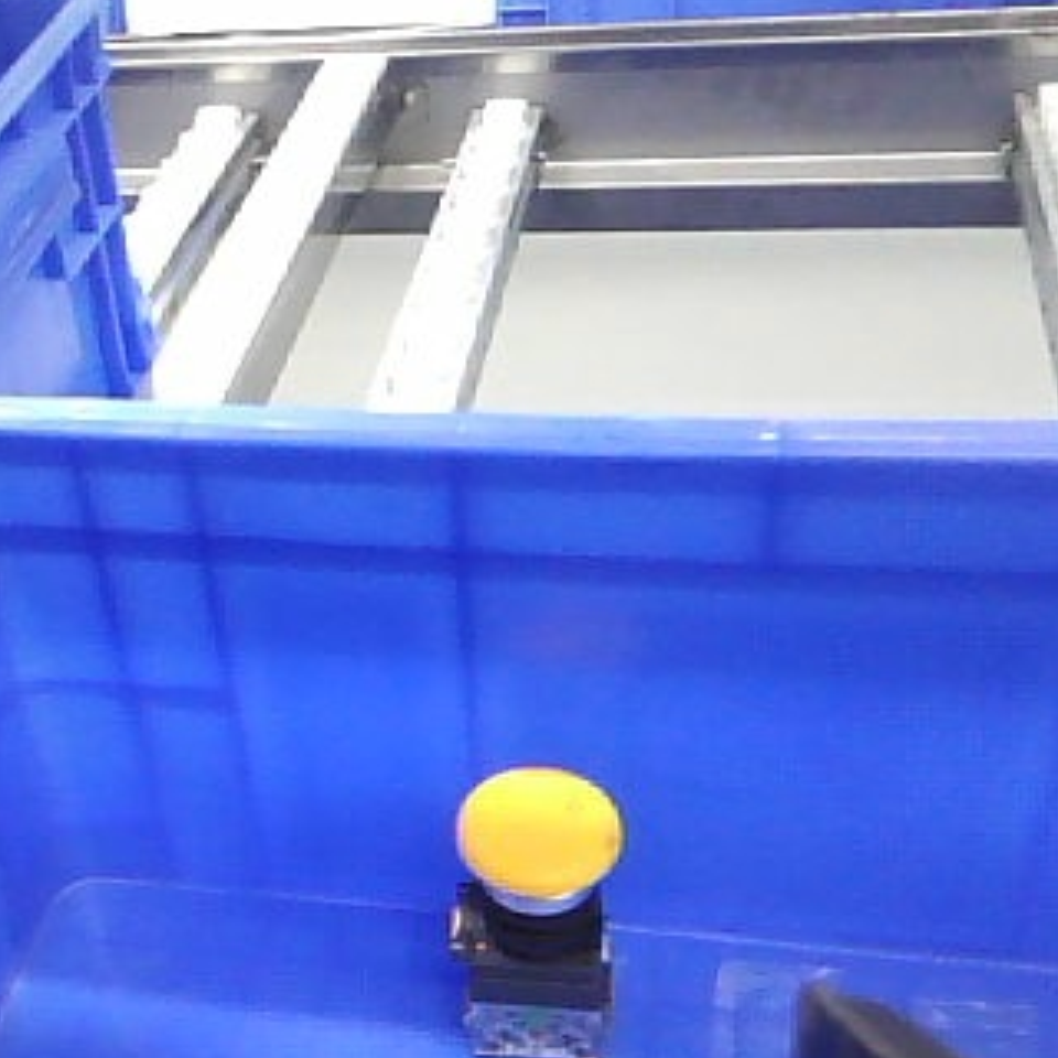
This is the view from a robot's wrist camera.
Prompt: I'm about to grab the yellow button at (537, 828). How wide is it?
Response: 3.7 centimetres

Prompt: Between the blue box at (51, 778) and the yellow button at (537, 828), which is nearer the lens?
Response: the yellow button

